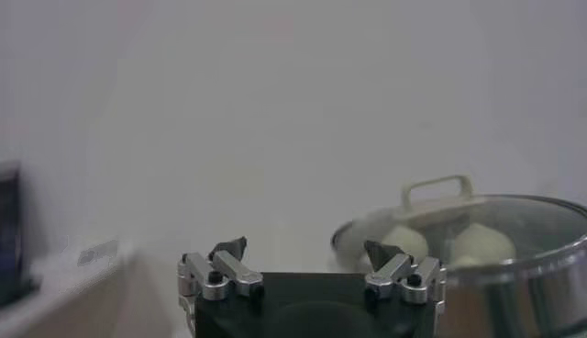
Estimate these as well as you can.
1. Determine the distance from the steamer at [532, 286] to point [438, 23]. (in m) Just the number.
0.578
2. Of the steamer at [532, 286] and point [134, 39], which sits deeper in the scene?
point [134, 39]
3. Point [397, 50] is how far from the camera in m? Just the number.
0.673
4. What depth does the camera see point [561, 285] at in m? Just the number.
0.284
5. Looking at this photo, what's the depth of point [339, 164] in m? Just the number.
0.712
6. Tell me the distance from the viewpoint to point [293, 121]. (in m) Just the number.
0.711
